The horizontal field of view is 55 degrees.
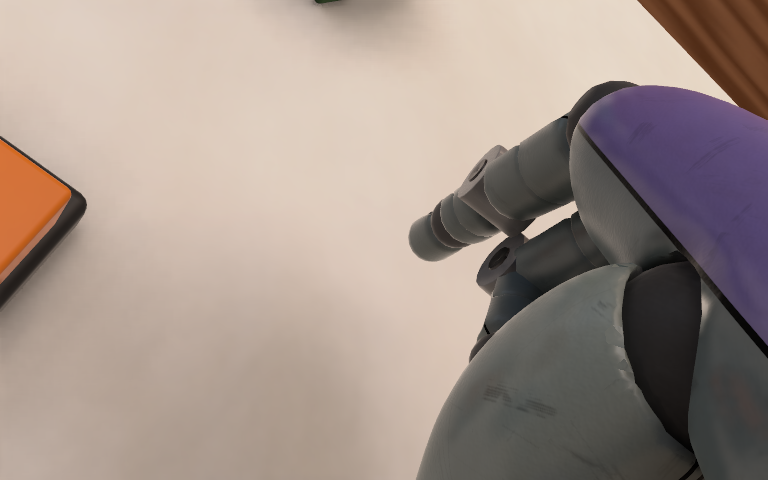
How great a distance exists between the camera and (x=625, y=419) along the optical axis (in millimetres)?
78

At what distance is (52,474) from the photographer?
0.174m

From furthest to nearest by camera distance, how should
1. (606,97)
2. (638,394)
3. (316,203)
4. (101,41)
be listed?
(316,203), (101,41), (606,97), (638,394)

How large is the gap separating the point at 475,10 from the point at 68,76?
21.8cm

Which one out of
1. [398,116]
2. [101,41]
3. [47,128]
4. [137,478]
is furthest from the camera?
[398,116]

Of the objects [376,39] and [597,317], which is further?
[376,39]

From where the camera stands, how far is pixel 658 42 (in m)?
0.491

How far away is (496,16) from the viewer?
1.251ft

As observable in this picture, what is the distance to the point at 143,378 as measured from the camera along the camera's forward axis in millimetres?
196

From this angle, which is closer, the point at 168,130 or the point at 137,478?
the point at 137,478

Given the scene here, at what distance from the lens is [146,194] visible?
0.720ft

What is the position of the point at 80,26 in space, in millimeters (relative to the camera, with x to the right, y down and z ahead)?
(-95, -67, 230)

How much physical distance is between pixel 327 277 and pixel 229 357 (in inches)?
1.86

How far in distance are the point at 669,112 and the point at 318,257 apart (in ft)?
0.522

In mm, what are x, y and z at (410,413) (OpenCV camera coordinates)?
(9, 58, 244)

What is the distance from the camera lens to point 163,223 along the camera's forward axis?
8.61 inches

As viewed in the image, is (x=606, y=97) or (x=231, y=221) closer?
(x=606, y=97)

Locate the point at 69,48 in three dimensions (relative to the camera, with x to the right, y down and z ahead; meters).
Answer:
(-0.096, -0.059, 0.224)

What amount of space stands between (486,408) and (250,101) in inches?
7.62

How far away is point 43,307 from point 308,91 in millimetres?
130

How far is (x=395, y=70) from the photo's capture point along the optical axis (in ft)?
1.029

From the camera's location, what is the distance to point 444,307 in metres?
0.273

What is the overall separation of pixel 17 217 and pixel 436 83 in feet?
0.677
